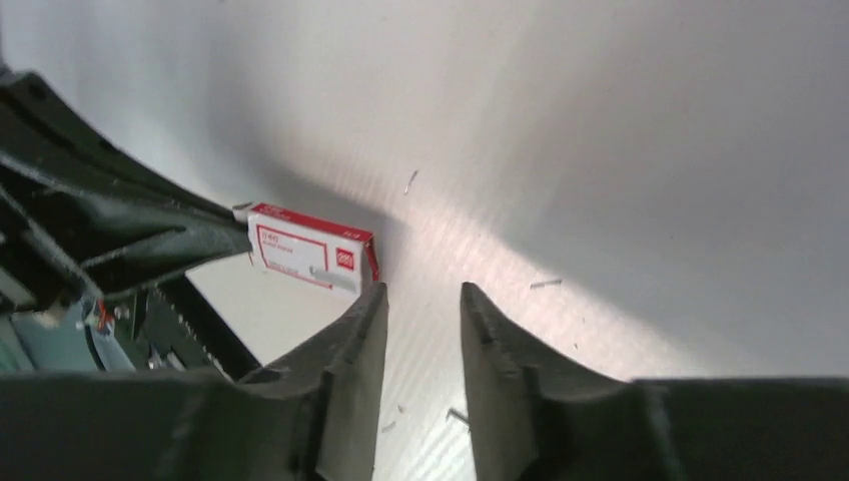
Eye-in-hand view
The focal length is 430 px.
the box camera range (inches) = 8.0
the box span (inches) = 2.7
